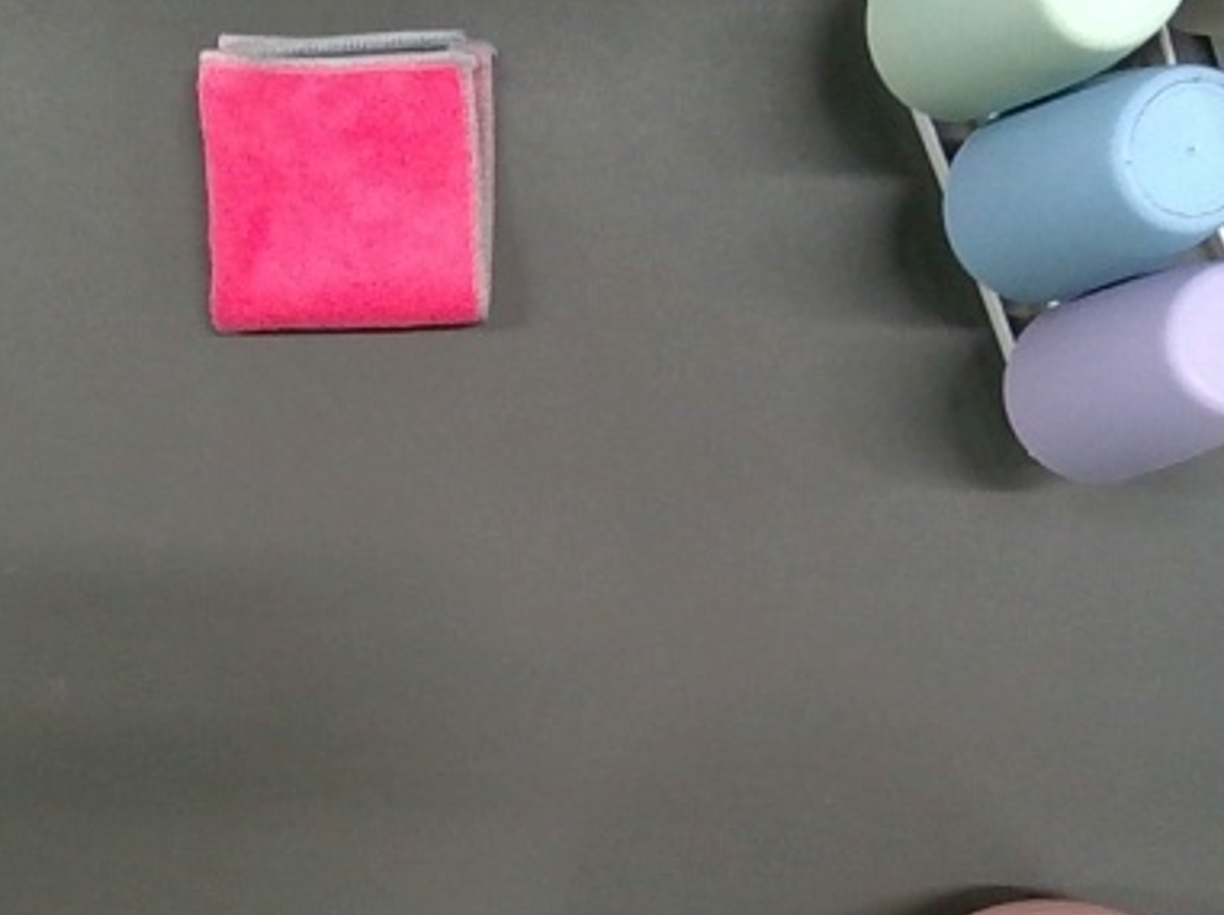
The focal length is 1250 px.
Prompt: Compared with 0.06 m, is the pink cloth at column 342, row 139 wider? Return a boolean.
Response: True

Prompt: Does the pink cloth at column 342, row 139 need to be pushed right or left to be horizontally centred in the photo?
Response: right

